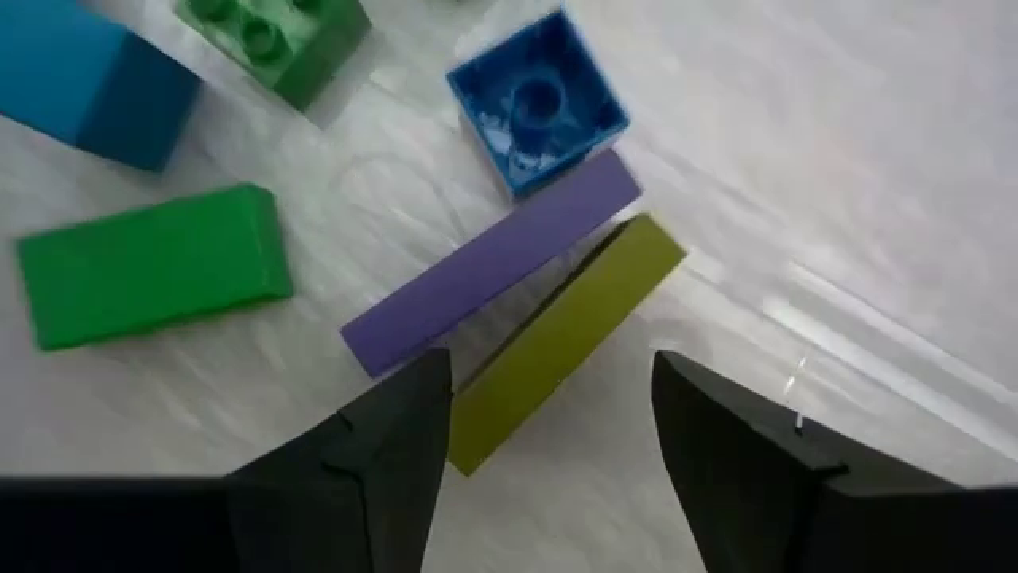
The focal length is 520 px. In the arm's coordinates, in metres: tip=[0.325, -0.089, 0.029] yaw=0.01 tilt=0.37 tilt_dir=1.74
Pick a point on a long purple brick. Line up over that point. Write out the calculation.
Long purple brick: pixel (490, 265)
Where the gripper would land: (556, 365)
Error right in the image ≈ -0.016 m
Error up in the image ≈ 0.024 m
Image right, in the arm's axes = (cos(yaw), sin(yaw)) = (cos(0.01), sin(0.01)) = (1.000, 0.010)
Image up, in the arm's axes = (-sin(yaw), cos(yaw)) = (-0.010, 1.000)
Move = error right × image right + error up × image up = -0.016 × (1.000, 0.010) + 0.024 × (-0.010, 1.000) = (-0.016, 0.024) m
Target = tip + move = (0.325, -0.089) + (-0.016, 0.024) = (0.309, -0.065) m
Length of the move = √((-0.016)² + 0.024²) = 0.029 m
Lined up to begin with (within 0.02 m)? 0.029 ≥ 0.02, so no
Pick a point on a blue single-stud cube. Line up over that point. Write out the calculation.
Blue single-stud cube: pixel (536, 102)
Where the gripper would land: (556, 365)
Error right in the image ≈ -0.005 m
Error up in the image ≈ 0.064 m
Image right, in the arm's axes = (cos(yaw), sin(yaw)) = (cos(0.01), sin(0.01)) = (1.000, 0.010)
Image up, in the arm's axes = (-sin(yaw), cos(yaw)) = (-0.010, 1.000)
Move = error right × image right + error up × image up = -0.005 × (1.000, 0.010) + 0.064 × (-0.010, 1.000) = (-0.006, 0.064) m
Target = tip + move = (0.325, -0.089) + (-0.006, 0.064) = (0.319, -0.025) m
Length of the move = √((-0.006)² + 0.064²) = 0.064 m
Lined up to begin with (within 0.02 m)? 0.064 ≥ 0.02, so no
